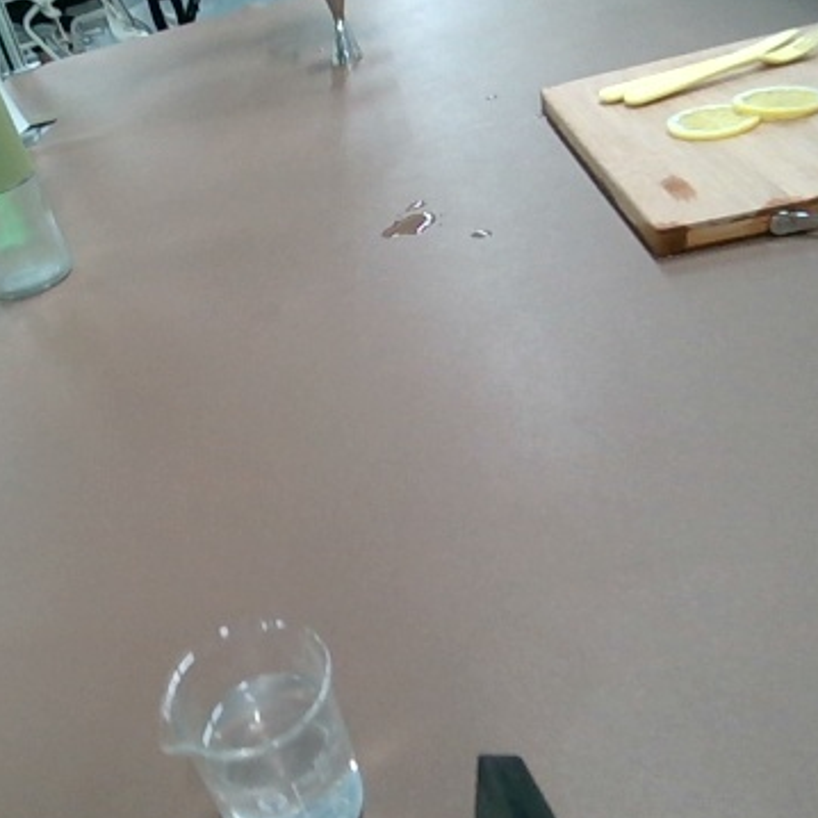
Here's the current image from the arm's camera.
Along where the gripper points, the separation between its tips and the cup at x=249, y=707 is 4.1 inches.
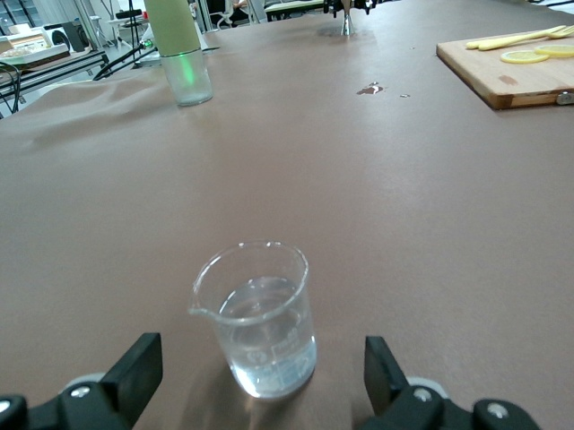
Along where the gripper points, the separation between its tips and the wooden cutting board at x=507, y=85 is 10.4 inches.
